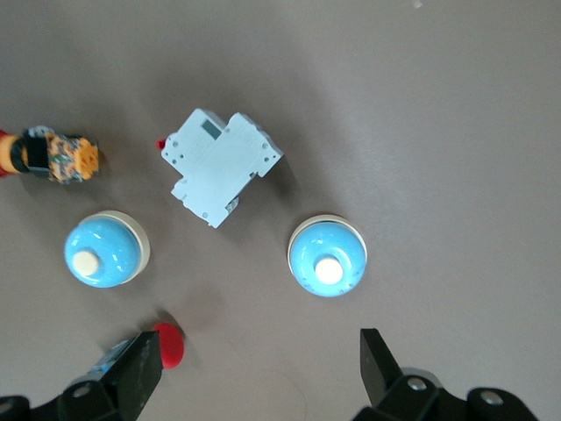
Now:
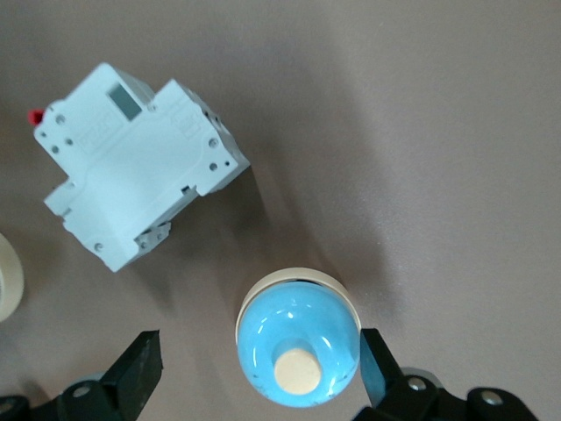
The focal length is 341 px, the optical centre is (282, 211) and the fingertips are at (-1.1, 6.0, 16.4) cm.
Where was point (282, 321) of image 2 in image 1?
[316, 245]
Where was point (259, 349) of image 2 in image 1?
[304, 263]
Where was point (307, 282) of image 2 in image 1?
[328, 222]
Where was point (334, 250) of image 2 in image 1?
[343, 200]
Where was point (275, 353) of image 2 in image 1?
[315, 263]
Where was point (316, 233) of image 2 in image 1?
[331, 191]
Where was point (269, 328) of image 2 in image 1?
[309, 250]
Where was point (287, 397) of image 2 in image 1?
[324, 287]
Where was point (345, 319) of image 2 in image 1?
[355, 241]
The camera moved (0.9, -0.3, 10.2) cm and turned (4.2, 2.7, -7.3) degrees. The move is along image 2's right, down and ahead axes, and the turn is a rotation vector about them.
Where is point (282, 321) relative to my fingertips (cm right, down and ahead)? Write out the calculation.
In image 1: (316, 245)
Lens distortion: small
With the camera's turn undone = (316, 245) rotated by (-4.2, -2.7, 7.3) degrees = (294, 273)
Disparity in y = 273 - 321 = -48 px
Pixels from centre = 273 - 211 = 62 px
Depth = (focal length · move down - pixels from centre · move ahead) / disparity = (341 · (-0.3) - 62 · 10.2) / (-48) = (-102.3 - 632.4) / (-48) = -734.7 / (-48) = 15.3 cm
Right of the camera = (x - centre x) · depth / focal length = (282 - 282) · 15.3 / 341 = 0.0 cm
Down from the camera = (y - centre y) · depth / focal length = (321 - 211) · 15.3 / 341 = 4.9 cm
From the fingertips = (right, down, depth) - fingertips = (0.0, 4.9, 15.3) - (-1.1, 6.0, 16.4) = (1.1, -1.1, -1.1) cm
Would the fingertips close on that exact spot? maybe
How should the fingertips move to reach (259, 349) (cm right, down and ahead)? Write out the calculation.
In image 1: (304, 263)
Lens distortion: small
With the camera's turn undone = (304, 263) rotated by (-4.2, -2.7, 7.3) degrees = (280, 290)
Disparity in y = 290 - 349 = -59 px
Pixels from centre = 290 - 211 = 79 px
Depth = (focal length · move down - pixels from centre · move ahead) / disparity = (341 · (-0.3) - 79 · 10.2) / (-59) = (-102.3 - 805.8) / (-59) = -908.1 / (-59) = 15.4 cm
Right of the camera = (x - centre x) · depth / focal length = (259 - 282) · 15.4 / 341 = -1.0 cm
Down from the camera = (y - centre y) · depth / focal length = (349 - 211) · 15.4 / 341 = 6.2 cm
From the fingertips = (right, down, depth) - fingertips = (-1.0, 6.2, 15.4) - (-1.1, 6.0, 16.4) = (0.1, 0.2, -1.0) cm
Would the fingertips close on that exact spot? yes
